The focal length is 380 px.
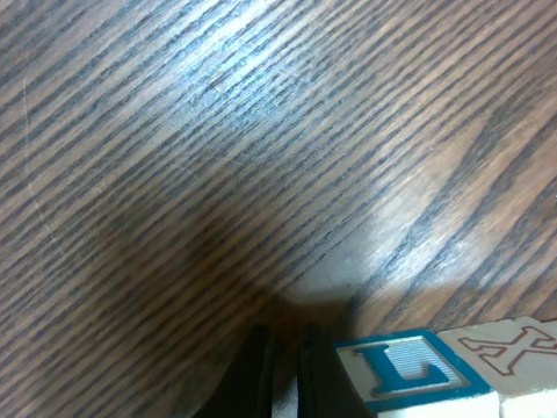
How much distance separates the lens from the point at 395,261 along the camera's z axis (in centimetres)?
9.7

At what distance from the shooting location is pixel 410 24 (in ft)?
0.300

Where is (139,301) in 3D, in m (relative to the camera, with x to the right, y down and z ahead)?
(-0.034, 0.023, 0.093)

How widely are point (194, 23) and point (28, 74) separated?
0.130 feet

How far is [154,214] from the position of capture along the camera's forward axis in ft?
0.299

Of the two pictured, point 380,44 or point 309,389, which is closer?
point 309,389

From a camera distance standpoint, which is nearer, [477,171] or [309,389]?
[309,389]

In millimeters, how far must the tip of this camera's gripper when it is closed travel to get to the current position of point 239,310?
12

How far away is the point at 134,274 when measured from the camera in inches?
3.63

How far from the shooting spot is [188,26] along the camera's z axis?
8.7cm

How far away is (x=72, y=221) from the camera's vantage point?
0.294 ft

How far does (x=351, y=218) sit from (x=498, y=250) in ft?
0.135

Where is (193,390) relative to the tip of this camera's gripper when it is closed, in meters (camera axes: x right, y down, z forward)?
(-0.021, 0.013, 0.001)

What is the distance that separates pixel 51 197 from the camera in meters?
0.089

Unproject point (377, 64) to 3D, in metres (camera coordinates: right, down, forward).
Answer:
(0.024, -0.035, 0.092)

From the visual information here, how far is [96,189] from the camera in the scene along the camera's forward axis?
8.9cm

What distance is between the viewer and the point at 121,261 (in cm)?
9.2

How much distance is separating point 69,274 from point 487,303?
0.108 metres

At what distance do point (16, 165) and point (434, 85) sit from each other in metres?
0.102

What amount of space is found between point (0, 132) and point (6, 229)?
2.2 centimetres

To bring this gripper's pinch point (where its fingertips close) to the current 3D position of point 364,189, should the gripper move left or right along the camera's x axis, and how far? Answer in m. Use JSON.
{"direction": "right", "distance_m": 0.023}

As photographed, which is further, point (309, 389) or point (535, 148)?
point (535, 148)

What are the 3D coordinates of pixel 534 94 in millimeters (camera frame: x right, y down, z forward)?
(66, -29, 96)

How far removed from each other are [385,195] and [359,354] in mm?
40
